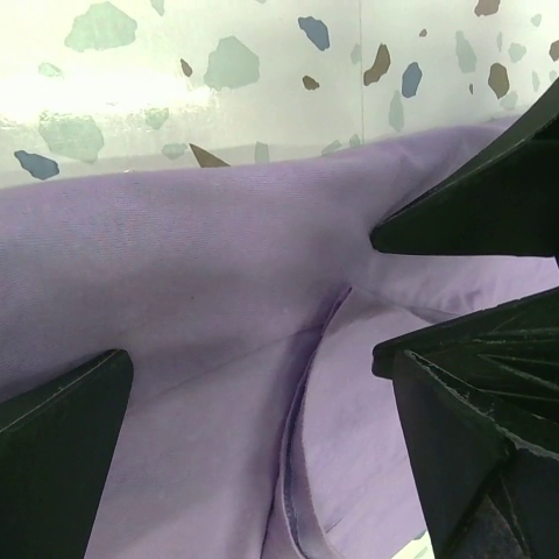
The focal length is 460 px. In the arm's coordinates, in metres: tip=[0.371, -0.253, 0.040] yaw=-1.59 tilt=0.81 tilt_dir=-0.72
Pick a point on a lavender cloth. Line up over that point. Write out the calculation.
Lavender cloth: pixel (247, 294)
Spot straight below the gripper: (229, 338)
Gap right in the picture ≈ 0.007 m
Gap up in the picture ≈ 0.016 m
Picture right, in the arm's axes = (cos(yaw), sin(yaw)) = (cos(-1.59), sin(-1.59)) = (-0.019, -1.000)
Picture up, in the arm's axes = (-sin(yaw), cos(yaw)) = (1.000, -0.019)
Move = gap right * picture right + gap up * picture up = 0.007 * (-0.019, -1.000) + 0.016 * (1.000, -0.019) = (0.016, -0.007) m
Target = tip + move = (0.371, -0.253) + (0.016, -0.007) = (0.387, -0.260) m
Length of the move = sqrt(0.016^2 + (-0.007)^2) = 0.017 m
Already lined up (within 0.02 m)? 0.017 < 0.02, so yes
